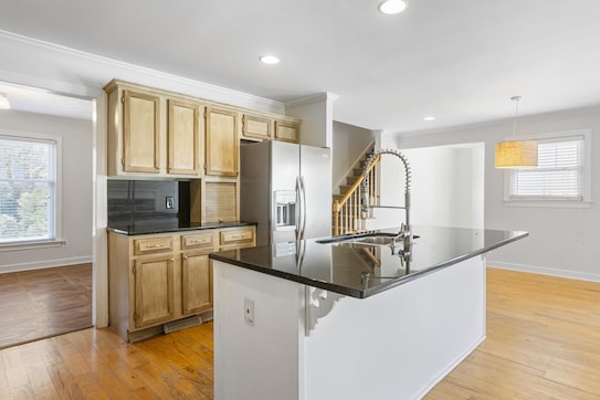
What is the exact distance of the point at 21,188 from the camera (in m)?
5.44

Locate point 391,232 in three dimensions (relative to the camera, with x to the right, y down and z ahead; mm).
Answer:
(704, 249, 2648)

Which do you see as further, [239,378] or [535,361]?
[535,361]

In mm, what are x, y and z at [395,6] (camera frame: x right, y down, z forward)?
(590, -1202, 2141)

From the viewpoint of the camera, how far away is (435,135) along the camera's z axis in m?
6.20

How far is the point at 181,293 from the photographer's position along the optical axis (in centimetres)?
313

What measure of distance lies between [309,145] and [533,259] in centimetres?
387

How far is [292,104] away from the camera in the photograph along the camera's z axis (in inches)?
176

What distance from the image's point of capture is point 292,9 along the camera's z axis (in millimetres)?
2215

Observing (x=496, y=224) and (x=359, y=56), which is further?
(x=496, y=224)

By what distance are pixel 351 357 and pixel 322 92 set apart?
3.13 metres

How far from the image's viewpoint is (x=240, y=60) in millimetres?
3088

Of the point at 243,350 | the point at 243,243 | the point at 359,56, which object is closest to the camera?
the point at 243,350

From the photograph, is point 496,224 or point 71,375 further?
point 496,224

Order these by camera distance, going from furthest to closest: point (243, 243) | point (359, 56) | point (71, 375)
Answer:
point (243, 243) > point (359, 56) > point (71, 375)

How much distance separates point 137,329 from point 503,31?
142 inches

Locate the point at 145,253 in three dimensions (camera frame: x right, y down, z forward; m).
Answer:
(-1.27, 0.44, 2.91)

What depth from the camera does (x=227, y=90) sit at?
396 centimetres

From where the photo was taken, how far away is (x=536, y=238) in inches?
203

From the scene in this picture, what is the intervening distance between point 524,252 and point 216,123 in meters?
4.90

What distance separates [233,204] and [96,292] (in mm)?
1500

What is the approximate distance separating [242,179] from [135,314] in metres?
1.69

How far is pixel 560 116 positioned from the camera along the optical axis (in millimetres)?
4915
